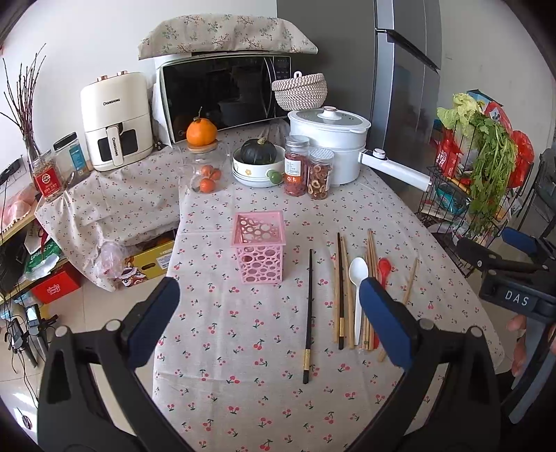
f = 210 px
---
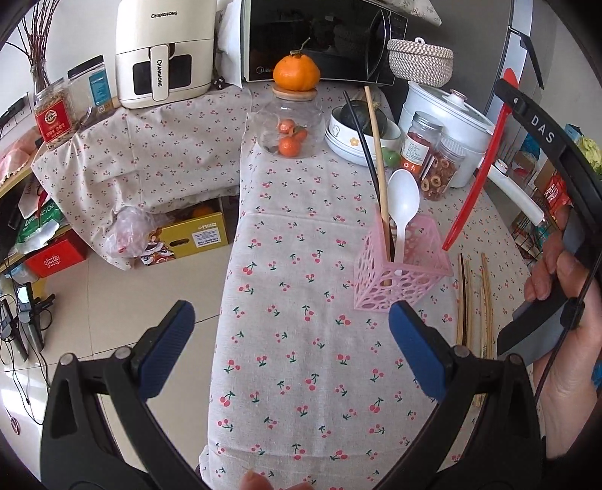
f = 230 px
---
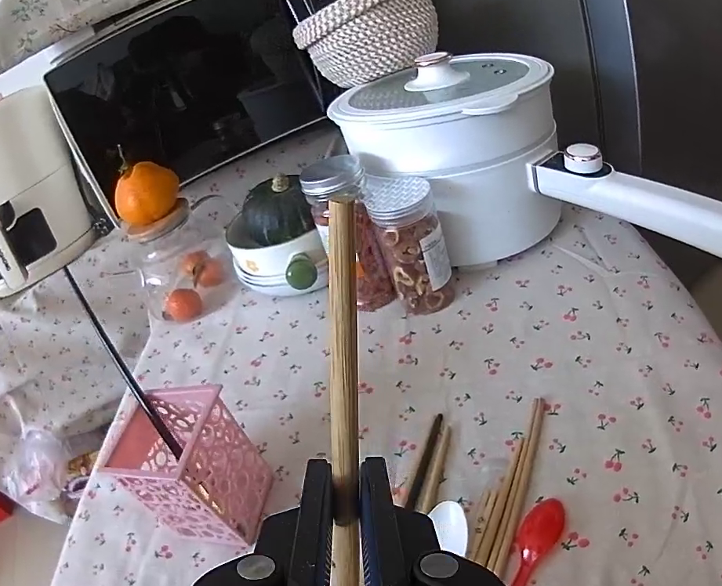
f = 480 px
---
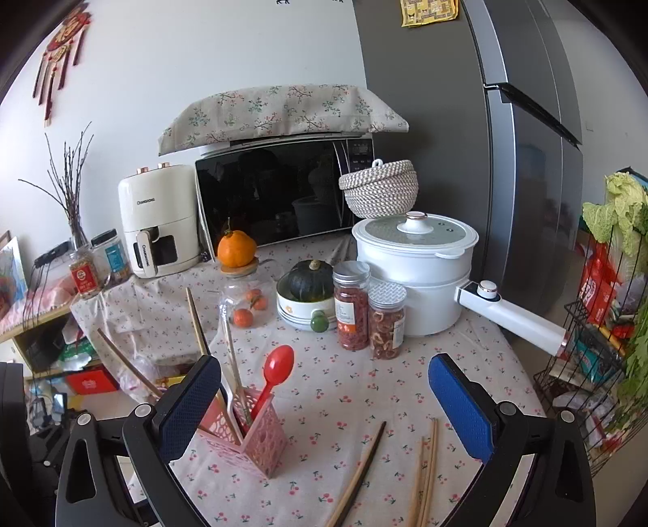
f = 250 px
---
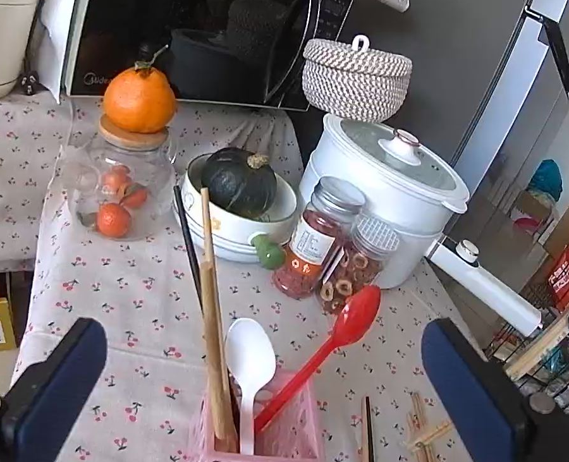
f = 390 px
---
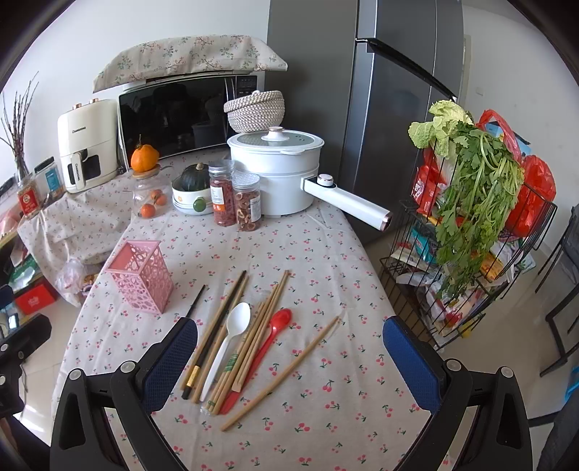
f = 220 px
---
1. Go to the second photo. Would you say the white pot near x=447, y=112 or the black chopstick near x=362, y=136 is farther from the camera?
the white pot
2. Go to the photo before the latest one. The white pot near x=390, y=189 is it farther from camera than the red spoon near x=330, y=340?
yes
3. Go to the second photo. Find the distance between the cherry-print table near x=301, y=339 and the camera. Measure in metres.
0.224 metres
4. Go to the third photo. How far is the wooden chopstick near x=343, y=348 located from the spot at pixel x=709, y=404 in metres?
0.310 metres
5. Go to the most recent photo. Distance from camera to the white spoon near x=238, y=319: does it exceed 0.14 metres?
yes
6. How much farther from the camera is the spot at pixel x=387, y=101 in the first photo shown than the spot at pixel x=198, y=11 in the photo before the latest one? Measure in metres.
0.104 metres
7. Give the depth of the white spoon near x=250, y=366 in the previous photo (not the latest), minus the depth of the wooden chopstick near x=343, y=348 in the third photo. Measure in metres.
0.124 metres
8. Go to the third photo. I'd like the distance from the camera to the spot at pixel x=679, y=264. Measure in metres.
0.718 metres
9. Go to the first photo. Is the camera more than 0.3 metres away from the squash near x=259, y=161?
yes
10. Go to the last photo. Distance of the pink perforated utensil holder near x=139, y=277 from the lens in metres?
0.257 metres
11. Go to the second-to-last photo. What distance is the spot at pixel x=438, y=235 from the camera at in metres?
0.513 metres
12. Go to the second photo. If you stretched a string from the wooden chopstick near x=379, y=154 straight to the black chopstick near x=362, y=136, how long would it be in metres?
0.025 metres
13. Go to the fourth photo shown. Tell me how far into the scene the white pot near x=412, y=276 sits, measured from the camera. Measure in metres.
0.361 metres
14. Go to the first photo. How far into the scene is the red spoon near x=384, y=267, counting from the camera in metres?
0.349 metres
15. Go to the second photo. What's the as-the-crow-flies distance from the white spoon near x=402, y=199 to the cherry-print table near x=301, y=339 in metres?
0.173 metres
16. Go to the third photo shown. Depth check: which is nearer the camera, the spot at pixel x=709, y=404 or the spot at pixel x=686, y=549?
the spot at pixel x=686, y=549
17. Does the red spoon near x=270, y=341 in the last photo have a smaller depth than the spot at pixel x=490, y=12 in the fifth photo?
yes
